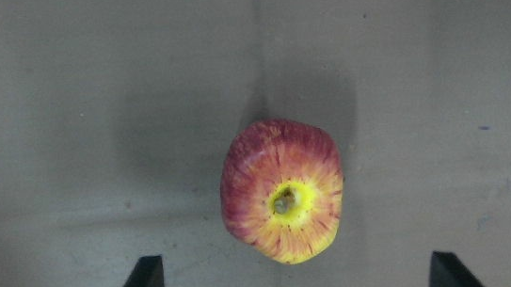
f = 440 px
Operator: if the hand moves 0.84 inches straight ahead, does it still fall short of the apple
Reply YES or NO.
Robot: YES
Operator: If the end effector should aim straight at the apple, what in-plane move is needed, in inches? Positive means right and down.
Robot: (-0.1, -0.7)
